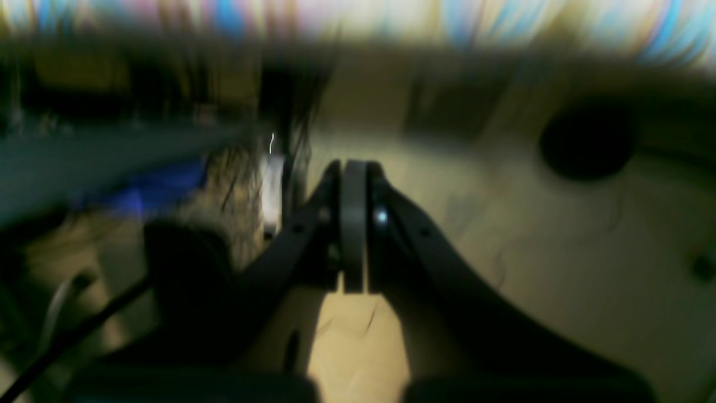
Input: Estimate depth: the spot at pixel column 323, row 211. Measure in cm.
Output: In this image, the depth of the spot at pixel column 323, row 211 is roughly 9.0 cm.
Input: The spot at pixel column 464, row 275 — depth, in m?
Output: The camera is separated from the spot at pixel column 464, row 275 by 0.067 m.
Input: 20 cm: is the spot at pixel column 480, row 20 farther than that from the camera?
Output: No
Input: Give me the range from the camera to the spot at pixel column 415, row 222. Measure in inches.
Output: The camera is separated from the spot at pixel column 415, row 222 by 3.3 in.
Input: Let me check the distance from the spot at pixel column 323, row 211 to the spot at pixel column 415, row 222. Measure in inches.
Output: The spot at pixel column 415, row 222 lies at a distance from the spot at pixel column 323, row 211 of about 1.1 in.
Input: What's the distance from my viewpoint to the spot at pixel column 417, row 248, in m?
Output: The spot at pixel column 417, row 248 has a depth from the camera of 0.074 m.
